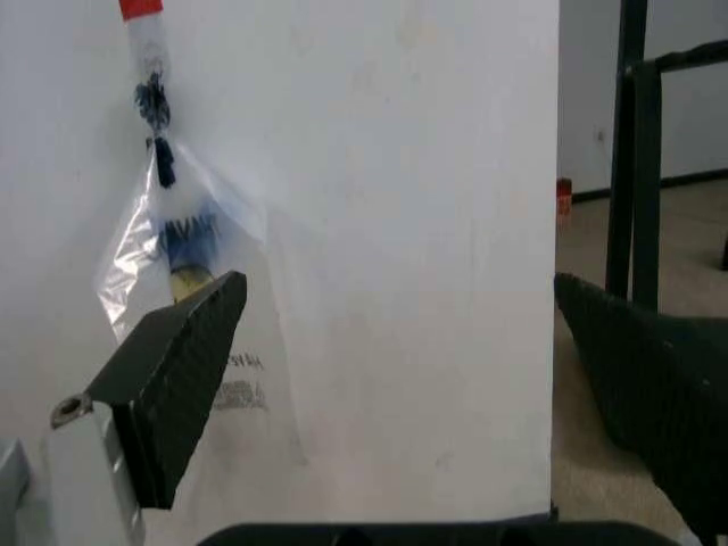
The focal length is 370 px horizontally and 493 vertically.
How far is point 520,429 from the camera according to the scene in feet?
1.957

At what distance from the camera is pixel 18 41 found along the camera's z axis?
17.89 inches

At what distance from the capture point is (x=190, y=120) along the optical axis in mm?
479

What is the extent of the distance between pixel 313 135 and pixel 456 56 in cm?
20.3

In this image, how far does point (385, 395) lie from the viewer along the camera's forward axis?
0.571 metres

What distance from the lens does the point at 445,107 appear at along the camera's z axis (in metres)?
0.491

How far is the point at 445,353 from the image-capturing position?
56.2 centimetres

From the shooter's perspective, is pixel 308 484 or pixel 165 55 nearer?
pixel 165 55

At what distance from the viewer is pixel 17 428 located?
0.558 meters

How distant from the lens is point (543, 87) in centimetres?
49.2

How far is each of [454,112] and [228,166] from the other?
12.12 inches

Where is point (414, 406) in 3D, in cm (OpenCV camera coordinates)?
(8.4, 15.4, 57.8)

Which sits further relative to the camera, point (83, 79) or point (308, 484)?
point (308, 484)

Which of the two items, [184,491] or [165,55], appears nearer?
[165,55]

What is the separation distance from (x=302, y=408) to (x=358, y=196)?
0.259 m

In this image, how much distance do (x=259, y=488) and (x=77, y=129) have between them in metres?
0.467

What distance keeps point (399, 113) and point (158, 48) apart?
0.312 m

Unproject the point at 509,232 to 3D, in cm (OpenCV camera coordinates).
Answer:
(21.3, -4.6, 52.9)

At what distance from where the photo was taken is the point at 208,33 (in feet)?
1.511

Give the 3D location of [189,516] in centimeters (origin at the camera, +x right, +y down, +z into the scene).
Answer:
(-28.1, 29.7, 60.0)

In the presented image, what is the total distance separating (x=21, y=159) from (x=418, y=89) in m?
0.528
